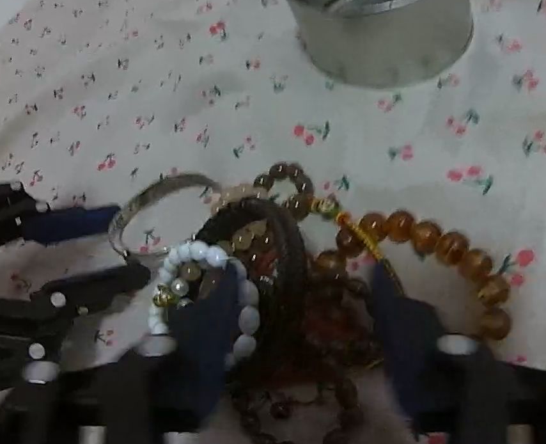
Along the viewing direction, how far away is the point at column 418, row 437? 4.4 inches
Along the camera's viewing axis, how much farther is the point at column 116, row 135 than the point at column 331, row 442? 5.8 inches
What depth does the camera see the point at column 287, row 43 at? 9.0 inches
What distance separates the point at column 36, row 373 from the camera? 2.9 inches
